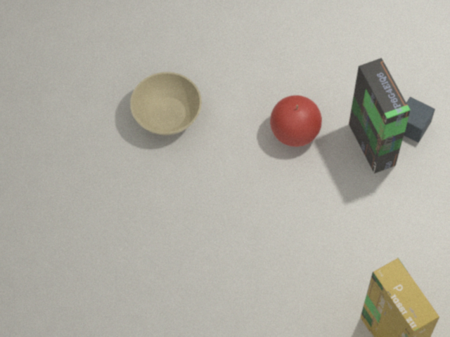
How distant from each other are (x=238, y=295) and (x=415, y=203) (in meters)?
0.303

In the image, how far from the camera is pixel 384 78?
1.653m

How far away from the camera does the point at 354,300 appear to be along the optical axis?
168.9cm

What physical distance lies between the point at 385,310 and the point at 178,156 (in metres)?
0.432

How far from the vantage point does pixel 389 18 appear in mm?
1906

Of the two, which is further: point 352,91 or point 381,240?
point 352,91

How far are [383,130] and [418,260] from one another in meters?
0.207

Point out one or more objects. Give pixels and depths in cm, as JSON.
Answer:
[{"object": "bowl", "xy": [166, 103], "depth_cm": 183.5}, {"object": "block", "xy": [418, 119], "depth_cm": 177.2}]

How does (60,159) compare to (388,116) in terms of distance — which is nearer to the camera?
(388,116)

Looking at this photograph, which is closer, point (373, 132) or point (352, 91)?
point (373, 132)

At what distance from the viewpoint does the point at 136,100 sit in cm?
181.3

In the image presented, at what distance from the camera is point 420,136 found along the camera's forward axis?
1.783 m

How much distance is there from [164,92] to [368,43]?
1.112ft

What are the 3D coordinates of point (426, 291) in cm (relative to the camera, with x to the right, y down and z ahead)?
(29.2, 17.9, 169.3)

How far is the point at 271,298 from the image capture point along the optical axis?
1.691 meters

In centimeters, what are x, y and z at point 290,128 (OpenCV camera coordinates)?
(9.8, -5.9, 174.6)

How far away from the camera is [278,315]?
1679 millimetres

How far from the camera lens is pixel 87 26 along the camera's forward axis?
1.907 m
